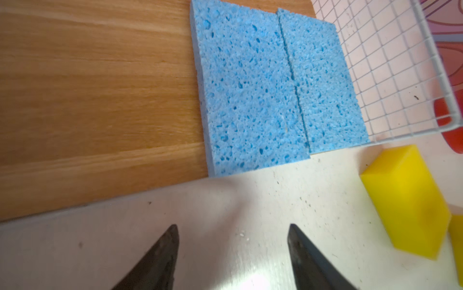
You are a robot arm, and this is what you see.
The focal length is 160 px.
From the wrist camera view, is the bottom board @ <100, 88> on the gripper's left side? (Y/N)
Y.
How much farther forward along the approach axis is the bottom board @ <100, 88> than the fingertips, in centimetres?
Roughly 3.4 centimetres.
